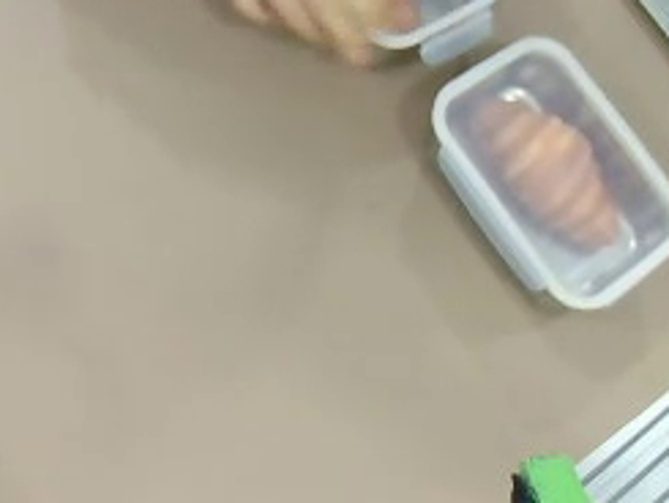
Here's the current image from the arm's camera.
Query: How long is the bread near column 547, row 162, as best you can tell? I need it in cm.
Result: 14.3 centimeters
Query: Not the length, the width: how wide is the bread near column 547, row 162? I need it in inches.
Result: 2.7 inches
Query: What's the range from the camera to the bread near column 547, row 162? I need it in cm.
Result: 69.8 centimeters
